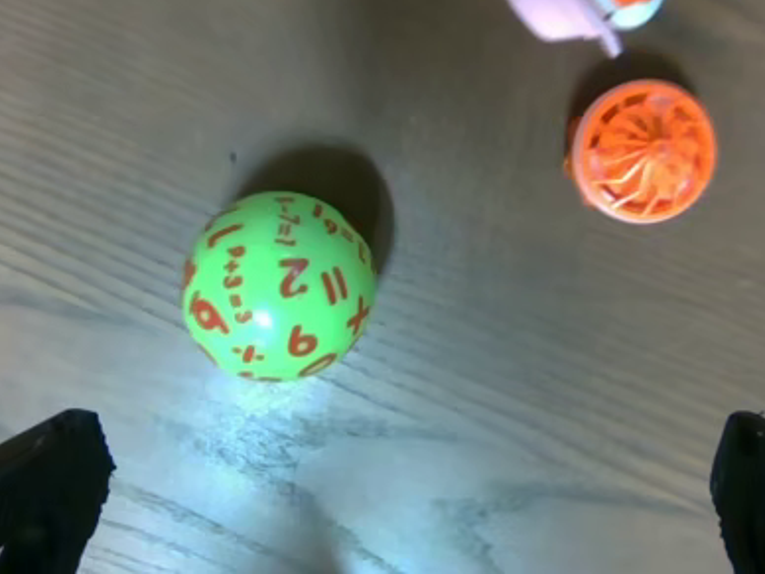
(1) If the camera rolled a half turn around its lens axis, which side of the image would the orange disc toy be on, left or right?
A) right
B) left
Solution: B
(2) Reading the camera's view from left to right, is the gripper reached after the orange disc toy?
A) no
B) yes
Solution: A
